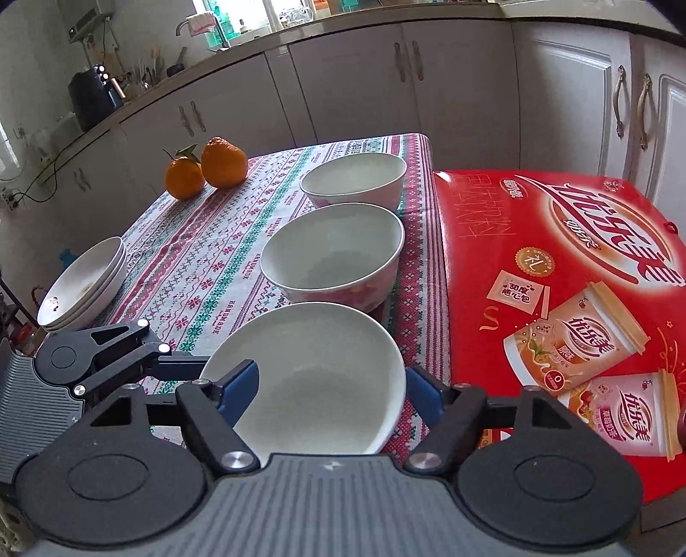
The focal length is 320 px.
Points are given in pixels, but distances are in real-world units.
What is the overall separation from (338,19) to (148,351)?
1060 mm

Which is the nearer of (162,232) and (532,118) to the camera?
(162,232)

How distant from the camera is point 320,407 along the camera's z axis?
0.16 meters

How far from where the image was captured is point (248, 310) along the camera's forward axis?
28.1 centimetres

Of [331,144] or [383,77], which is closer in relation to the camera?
[331,144]

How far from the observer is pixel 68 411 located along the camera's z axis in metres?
0.12

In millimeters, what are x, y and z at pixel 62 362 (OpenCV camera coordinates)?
(-160, 41, 136)

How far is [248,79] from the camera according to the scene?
92.6cm

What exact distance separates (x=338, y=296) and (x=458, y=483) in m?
0.15

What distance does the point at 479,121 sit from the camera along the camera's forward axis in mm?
923

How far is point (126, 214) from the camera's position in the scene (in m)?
1.43

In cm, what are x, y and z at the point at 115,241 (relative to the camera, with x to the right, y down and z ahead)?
(-33.0, -8.2, 40.2)

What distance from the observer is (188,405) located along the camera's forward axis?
7.6cm

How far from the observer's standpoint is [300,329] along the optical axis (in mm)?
172

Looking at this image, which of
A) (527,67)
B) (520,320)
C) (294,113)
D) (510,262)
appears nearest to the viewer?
(520,320)

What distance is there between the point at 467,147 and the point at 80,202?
200.1cm

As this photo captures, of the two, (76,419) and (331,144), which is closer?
(76,419)

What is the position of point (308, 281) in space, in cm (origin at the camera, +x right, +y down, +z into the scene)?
(-2.0, -1.1, 27.6)

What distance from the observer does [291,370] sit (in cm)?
17.1

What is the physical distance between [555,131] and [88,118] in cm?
187.3

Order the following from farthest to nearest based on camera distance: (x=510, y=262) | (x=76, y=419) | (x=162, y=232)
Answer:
(x=162, y=232)
(x=510, y=262)
(x=76, y=419)

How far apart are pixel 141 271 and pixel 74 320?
12.3cm

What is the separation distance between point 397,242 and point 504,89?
1037mm
